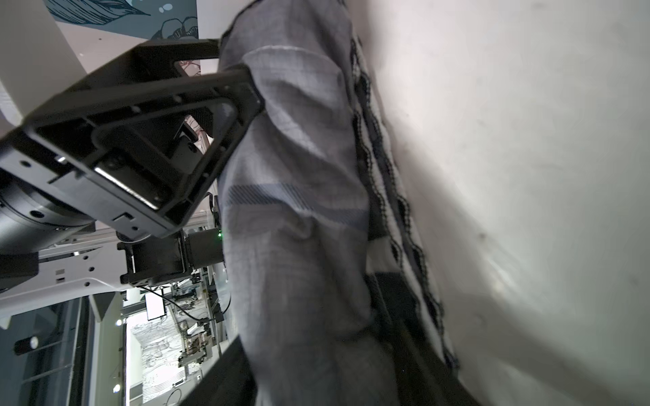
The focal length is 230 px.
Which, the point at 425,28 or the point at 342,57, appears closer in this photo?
the point at 425,28

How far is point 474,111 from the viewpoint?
0.057m

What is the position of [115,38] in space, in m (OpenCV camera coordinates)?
(-0.383, -0.282, 0.419)

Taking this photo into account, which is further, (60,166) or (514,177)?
(60,166)

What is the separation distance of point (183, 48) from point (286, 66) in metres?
0.108

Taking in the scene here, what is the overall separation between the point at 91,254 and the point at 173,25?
0.379m

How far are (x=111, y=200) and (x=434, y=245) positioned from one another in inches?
4.83

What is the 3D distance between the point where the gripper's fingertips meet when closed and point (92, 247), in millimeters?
375

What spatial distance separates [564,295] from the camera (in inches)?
1.95

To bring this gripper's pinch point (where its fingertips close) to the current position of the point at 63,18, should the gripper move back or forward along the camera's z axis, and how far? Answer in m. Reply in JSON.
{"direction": "forward", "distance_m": 0.270}

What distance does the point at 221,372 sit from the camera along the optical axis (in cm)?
6.5

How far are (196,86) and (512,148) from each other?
0.098 meters

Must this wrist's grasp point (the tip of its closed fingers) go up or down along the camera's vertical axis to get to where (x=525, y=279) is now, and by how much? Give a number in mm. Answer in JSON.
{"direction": "up", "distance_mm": 33}

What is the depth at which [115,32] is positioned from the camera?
1.316 feet

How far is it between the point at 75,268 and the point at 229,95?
370 mm

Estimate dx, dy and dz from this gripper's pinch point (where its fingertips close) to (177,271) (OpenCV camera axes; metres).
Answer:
(-0.233, 0.053, 0.268)

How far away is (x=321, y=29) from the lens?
0.080 meters

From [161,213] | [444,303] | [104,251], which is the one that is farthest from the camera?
[104,251]

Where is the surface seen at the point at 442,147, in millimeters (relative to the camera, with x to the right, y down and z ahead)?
(35, -15, 66)

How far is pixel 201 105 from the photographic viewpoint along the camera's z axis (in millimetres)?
85

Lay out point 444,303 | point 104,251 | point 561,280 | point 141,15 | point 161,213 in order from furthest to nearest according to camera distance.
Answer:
point 141,15, point 104,251, point 161,213, point 444,303, point 561,280

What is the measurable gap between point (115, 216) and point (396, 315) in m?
0.121

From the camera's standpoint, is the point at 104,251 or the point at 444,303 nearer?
the point at 444,303

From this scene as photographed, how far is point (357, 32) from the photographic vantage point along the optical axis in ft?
0.289

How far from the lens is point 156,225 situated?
104 mm

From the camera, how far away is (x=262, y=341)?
0.063 metres

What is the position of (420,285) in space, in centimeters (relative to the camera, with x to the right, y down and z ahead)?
(3.4, 2.7, 7.9)
